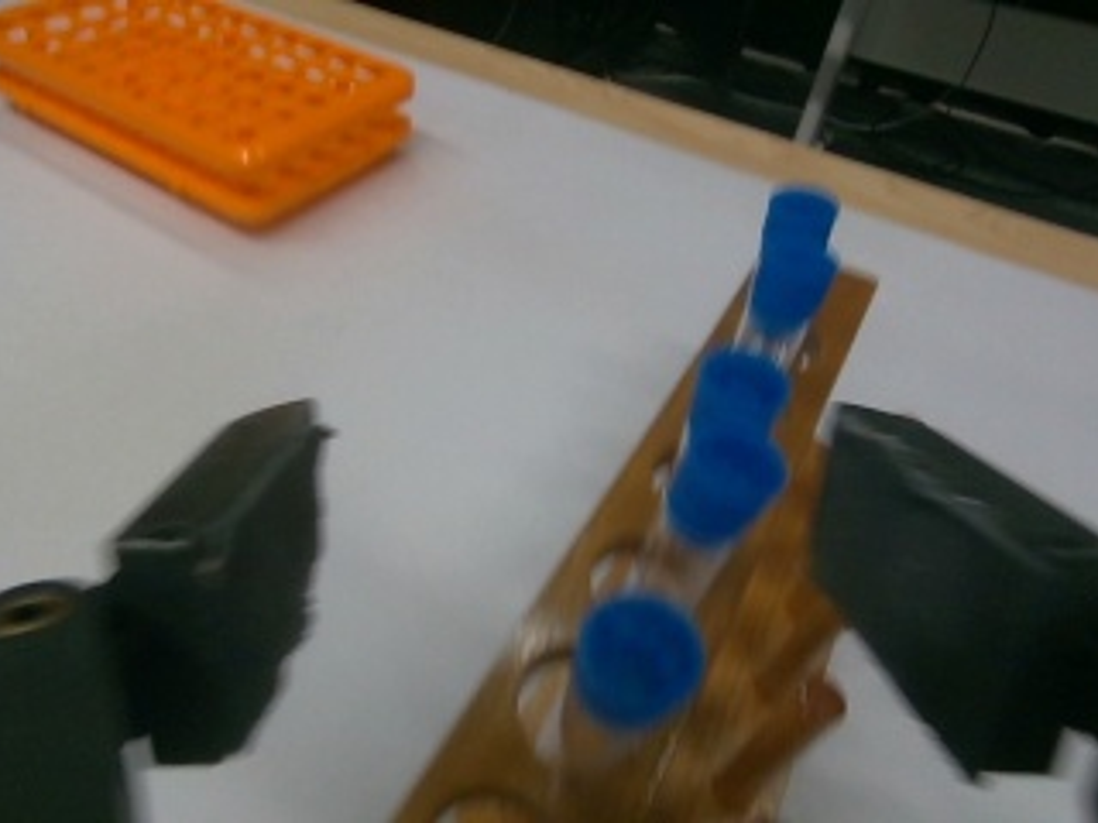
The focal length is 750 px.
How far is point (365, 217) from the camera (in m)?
0.39
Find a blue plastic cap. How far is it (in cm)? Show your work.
Position in the image: (742, 389)
Edge pixels: (694, 394), (787, 394)
Apparent size = 787 - 694 = 93 px
Actual size ≈ 1.6 cm
Depth = focal length · actual size / apparent size = 750 · 1.6 / 93 = 12.9 cm
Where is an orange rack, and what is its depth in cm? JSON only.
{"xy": [238, 108], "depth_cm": 36.7}
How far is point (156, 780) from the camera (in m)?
0.20
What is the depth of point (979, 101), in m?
1.81
